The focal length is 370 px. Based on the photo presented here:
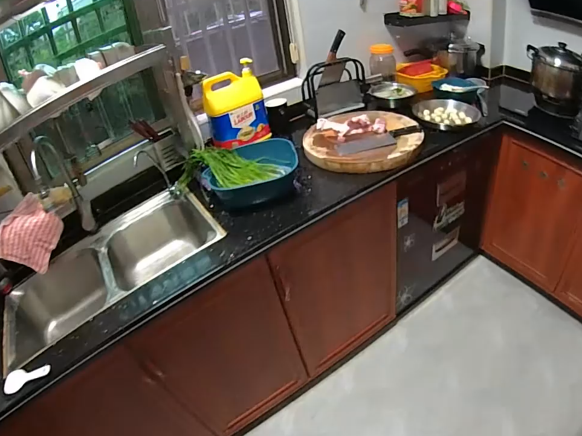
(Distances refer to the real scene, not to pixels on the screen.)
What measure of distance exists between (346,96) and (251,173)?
57.4 centimetres

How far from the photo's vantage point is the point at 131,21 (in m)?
1.05

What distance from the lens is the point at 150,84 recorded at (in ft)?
3.80

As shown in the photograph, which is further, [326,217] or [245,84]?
[245,84]

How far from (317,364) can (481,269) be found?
93.3 centimetres

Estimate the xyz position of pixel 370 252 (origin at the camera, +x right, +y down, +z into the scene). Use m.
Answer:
(0.258, 0.109, 1.186)

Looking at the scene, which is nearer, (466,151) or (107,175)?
(107,175)

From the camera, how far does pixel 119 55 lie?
874 mm

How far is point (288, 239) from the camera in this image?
0.96m

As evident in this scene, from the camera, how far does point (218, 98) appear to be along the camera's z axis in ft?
3.79

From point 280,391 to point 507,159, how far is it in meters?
1.27

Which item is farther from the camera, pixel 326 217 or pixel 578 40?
pixel 578 40

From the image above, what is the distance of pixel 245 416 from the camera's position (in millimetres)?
1169

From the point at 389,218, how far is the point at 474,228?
0.71 metres

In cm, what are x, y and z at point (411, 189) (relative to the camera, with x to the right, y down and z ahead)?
(38.3, -9.6, 115.3)

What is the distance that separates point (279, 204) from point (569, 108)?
1215 mm

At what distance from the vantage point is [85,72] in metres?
0.77

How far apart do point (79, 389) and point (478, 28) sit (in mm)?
2160

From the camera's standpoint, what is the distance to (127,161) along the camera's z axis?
1135 mm

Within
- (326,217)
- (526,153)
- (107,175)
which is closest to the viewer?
(326,217)

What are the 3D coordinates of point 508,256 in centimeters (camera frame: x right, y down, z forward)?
(98.8, 15.7, 149.6)

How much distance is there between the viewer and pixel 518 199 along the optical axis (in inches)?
52.34

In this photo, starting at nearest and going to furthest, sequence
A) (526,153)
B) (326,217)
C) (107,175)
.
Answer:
(326,217)
(107,175)
(526,153)
